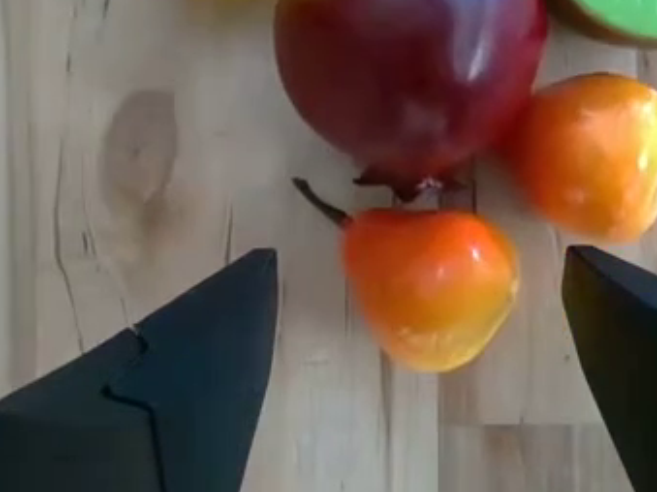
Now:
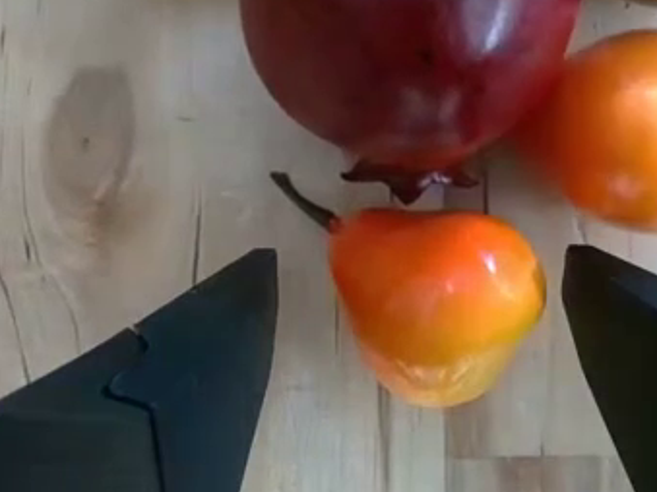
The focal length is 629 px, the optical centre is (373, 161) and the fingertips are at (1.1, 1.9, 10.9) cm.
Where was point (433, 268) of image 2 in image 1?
[428, 257]
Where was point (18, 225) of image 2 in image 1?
[77, 221]
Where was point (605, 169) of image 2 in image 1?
[567, 181]
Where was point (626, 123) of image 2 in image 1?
[584, 144]
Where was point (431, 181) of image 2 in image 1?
[426, 185]
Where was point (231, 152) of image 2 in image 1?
[258, 161]
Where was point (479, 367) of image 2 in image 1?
[466, 337]
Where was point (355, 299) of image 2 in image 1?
[362, 283]
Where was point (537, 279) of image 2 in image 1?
[516, 268]
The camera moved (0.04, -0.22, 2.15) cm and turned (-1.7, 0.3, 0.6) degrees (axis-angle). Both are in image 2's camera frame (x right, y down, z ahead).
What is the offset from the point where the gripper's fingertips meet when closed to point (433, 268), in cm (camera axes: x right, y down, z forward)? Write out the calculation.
Same point in image 1: (428, 257)
Lens distortion: small
Corrected for the turn = (428, 257) rotated by (1.7, -0.3, -0.6) degrees = (425, 237)
Shift in y = 237 - 268 = -31 px
Pixels from centre = 237 - 161 = 76 px
Depth = (focal length · move down - pixels from centre · move ahead) / shift = (629 · (-0.22) - 76 · 2.15) / (-31) = (-138.38 - 163.4) / (-31) = -301.78 / (-31) = 9.7 cm
Right of the camera = (x - centre x) · depth / focal length = (433 - 373) · 9.7 / 629 = 0.9 cm
Down from the camera = (y - centre y) · depth / focal length = (268 - 161) · 9.7 / 629 = 1.7 cm
Offset = (right, down, depth) - fingertips = (0.9, 1.7, 9.7) - (1.1, 1.9, 10.9) = (-0.2, -0.2, -1.2) cm
If I closed now, would that point be between the fingertips? yes
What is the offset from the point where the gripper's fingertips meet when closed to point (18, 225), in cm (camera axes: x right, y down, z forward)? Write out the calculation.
Same point in image 1: (77, 221)
Lens distortion: small
Corrected for the turn = (77, 221) rotated by (1.7, -0.3, -0.6) degrees = (74, 205)
Shift in x = 74 - 18 = 56 px
Pixels from centre = 74 - 373 = -299 px
Depth = (focal length · move right - pixels from centre · move ahead) / shift = (629 · 0.04 - (-299) · 2.15) / 56 = (25.16 - (-642.85)) / 56 = 668.01 / 56 = 11.9 cm
Right of the camera = (x - centre x) · depth / focal length = (18 - 373) · 11.9 / 629 = -6.7 cm
Down from the camera = (y - centre y) · depth / focal length = (225 - 161) · 11.9 / 629 = 1.2 cm
Offset = (right, down, depth) - fingertips = (-6.7, 1.2, 11.9) - (1.1, 1.9, 10.9) = (-7.8, -0.7, 1.0) cm
If I closed now, would that point be between the fingertips? no
